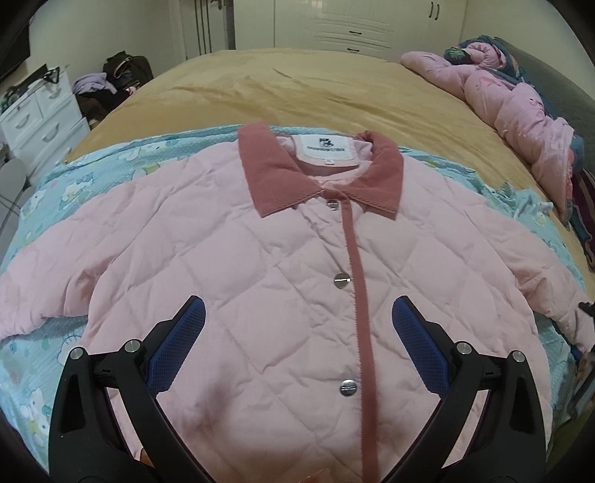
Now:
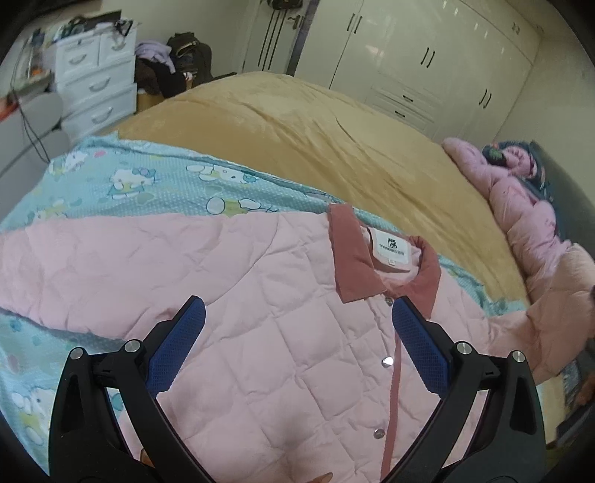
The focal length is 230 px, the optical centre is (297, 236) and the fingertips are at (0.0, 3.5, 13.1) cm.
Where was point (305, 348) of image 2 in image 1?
[216, 280]
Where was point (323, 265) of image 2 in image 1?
[234, 185]
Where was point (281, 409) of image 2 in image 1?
[199, 361]
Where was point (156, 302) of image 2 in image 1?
[78, 269]
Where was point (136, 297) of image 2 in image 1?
[66, 271]
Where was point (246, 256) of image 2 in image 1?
[151, 203]
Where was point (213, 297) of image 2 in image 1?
[121, 249]
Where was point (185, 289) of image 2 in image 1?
[98, 251]
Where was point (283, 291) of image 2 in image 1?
[188, 225]
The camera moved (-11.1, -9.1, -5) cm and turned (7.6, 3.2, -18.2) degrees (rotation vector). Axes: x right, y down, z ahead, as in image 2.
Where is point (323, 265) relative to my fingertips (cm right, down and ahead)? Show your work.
Same point in image 1: (234, 185)
Lens distortion: small
With the camera's turn undone = (234, 185) rotated by (-7.6, -3.2, 18.2) degrees = (236, 196)
Shift in x = 236 − 323 = -87 px
Pixels from centre = 236 − 297 = -61 px
Depth = (focal length × move right − pixels from centre × move ahead) ÷ shift = (230 × (-11.1) − (-61) × (-5)) ÷ (-87) = (-2553 − 305) ÷ (-87) = -2858 ÷ (-87) = 32.9 cm
Right of the camera = (x − centre x) × depth ÷ focal length = (323 − 297) × 32.9 ÷ 230 = 3.7 cm
Down from the camera = (y − centre y) × depth ÷ focal length = (265 − 236) × 32.9 ÷ 230 = 4.1 cm
From the fingertips = (right, down, depth) − fingertips = (3.7, 4.1, 32.9) − (0.0, 3.5, 13.1) = (3.7, 0.6, 19.8) cm
Would closing now pinch that exact spot? no
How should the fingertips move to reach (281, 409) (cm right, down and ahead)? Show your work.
Same point in image 1: (199, 361)
Lens distortion: too large to triangulate
Estimated depth ≈ 18.9 cm
Right of the camera ≈ -1.7 cm
Down from the camera ≈ 18.0 cm
From the fingertips = (right, down, depth) − fingertips = (-1.7, 18.0, 18.9) − (0.0, 3.5, 13.1) = (-1.7, 14.5, 5.8) cm
Would closing now pinch that exact spot? no
